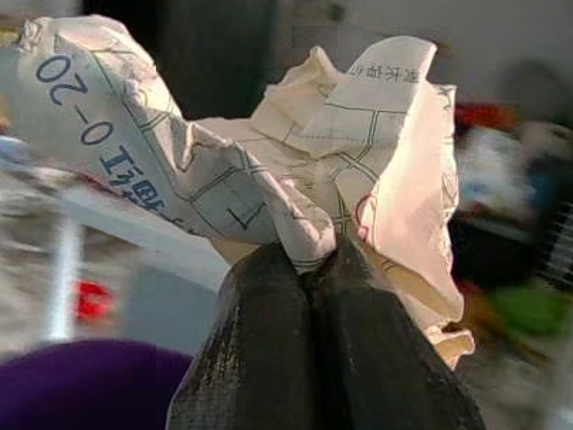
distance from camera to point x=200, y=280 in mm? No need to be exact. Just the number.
689
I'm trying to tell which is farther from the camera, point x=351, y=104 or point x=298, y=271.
point x=351, y=104
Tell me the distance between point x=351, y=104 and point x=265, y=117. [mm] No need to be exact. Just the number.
27
